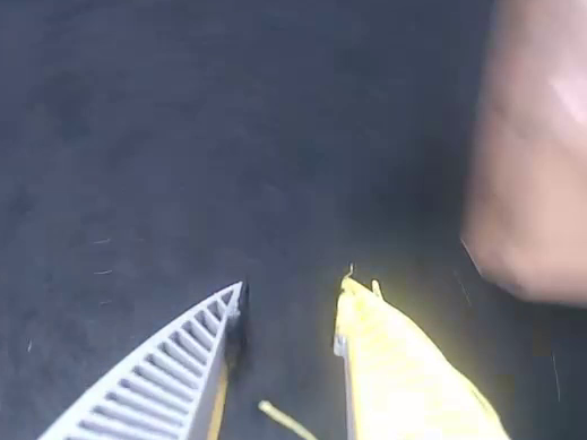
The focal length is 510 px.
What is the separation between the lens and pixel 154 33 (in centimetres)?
22.2

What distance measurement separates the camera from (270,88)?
0.715 ft

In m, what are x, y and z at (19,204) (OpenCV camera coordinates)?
(-0.120, -0.007, 0.230)

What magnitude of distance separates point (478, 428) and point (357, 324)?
0.037 meters

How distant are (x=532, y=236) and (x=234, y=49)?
0.456 feet

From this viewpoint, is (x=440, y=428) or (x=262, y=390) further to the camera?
(x=262, y=390)

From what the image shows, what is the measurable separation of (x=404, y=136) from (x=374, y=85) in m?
0.024

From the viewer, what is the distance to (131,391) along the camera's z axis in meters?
0.092

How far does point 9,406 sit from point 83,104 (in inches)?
5.50

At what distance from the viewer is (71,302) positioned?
0.230 metres

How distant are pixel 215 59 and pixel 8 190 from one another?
108mm

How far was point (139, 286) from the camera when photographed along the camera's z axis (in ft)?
0.741

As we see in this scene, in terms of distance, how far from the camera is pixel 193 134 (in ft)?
0.726

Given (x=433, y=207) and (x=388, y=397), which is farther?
(x=433, y=207)

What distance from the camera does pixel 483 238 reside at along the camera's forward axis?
196mm

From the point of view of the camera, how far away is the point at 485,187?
0.201 m

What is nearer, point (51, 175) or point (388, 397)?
point (388, 397)

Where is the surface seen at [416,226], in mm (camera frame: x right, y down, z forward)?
(52, 3, 215)

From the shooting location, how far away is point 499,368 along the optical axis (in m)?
0.214

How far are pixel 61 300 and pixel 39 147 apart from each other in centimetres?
6.8

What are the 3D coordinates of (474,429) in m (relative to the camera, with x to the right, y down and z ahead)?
(0.029, 0.033, 0.081)
